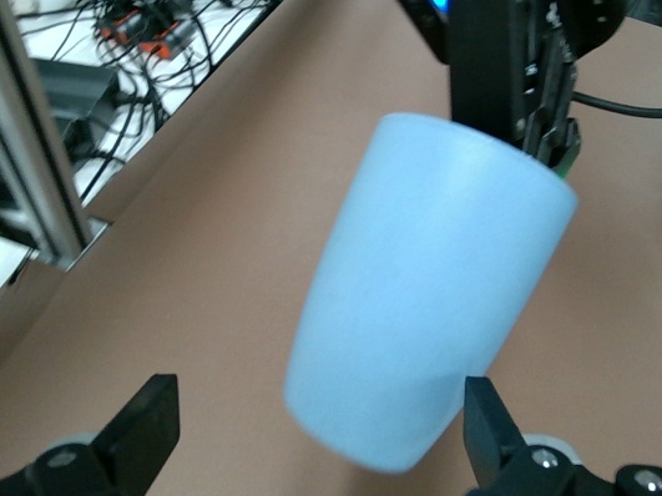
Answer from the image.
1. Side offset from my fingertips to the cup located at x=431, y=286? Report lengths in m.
right: 0.037 m
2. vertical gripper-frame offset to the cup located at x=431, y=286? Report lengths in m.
up: 0.034 m
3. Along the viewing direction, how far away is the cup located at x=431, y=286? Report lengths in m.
0.164 m
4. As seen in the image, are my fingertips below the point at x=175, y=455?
no
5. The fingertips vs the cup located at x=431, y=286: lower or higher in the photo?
lower
